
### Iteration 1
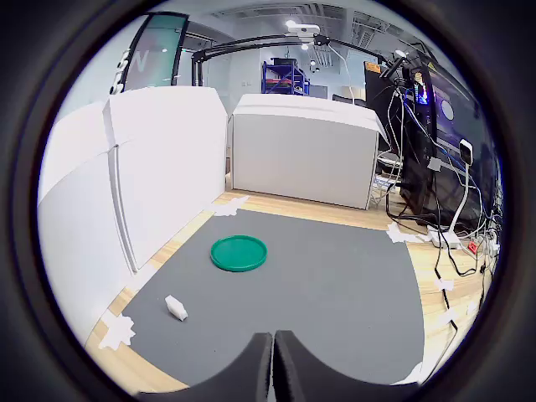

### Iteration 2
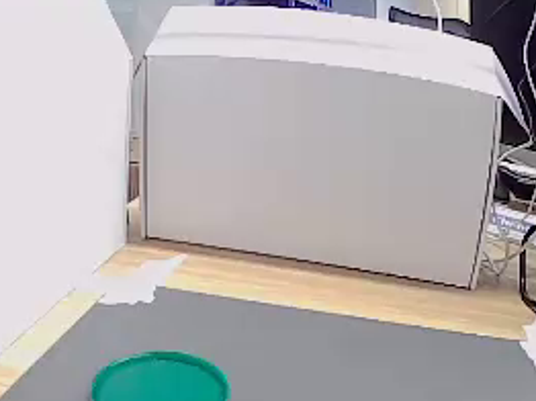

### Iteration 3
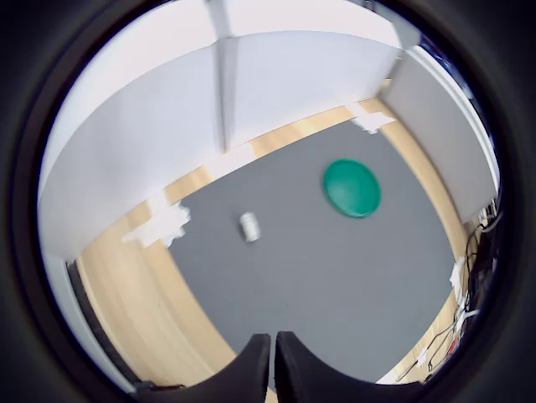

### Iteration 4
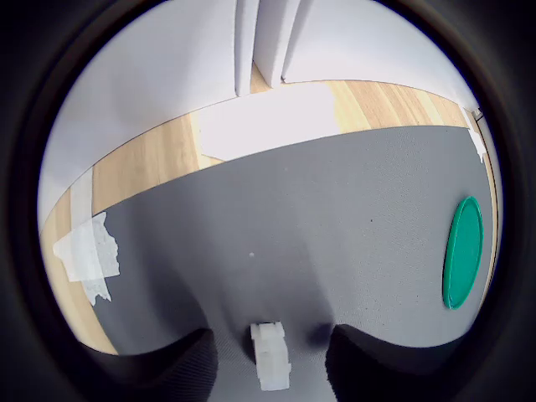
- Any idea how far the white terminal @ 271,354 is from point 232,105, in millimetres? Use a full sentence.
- The estimated distance from point 232,105 to the white terminal @ 271,354 is 98mm.
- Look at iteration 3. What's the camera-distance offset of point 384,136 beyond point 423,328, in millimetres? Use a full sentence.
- Behind point 423,328, at a greater camera distance, sits point 384,136, by 126mm.
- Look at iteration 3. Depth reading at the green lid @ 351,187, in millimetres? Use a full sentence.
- Measured from the camera, the green lid @ 351,187 is 302mm away.
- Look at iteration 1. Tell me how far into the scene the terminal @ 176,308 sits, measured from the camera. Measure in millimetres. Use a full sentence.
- The distance from the camera to the terminal @ 176,308 is 222mm.
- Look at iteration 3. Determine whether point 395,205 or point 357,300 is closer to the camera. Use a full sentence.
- Of point 395,205 and point 357,300, the one in front from the camera's view is point 357,300.
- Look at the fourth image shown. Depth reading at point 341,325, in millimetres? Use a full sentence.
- Point 341,325 lies at roughly 74mm from the camera.
